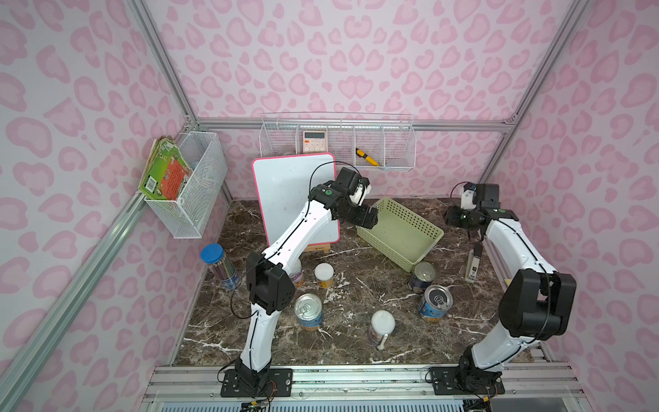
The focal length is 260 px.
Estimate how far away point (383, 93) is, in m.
0.908
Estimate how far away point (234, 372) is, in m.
0.664
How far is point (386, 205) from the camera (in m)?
1.148
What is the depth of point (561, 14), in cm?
73.5
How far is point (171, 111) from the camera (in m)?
0.864
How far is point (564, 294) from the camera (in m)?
0.456
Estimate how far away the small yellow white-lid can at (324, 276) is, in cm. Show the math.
True size ≈ 9.0 cm
Edge pixels: (324, 263), (324, 288)
Apparent size = 288 - 263 = 25 px
Depth = focal length · true size / apparent size = 260 · 9.0 / 25 = 93.6 cm
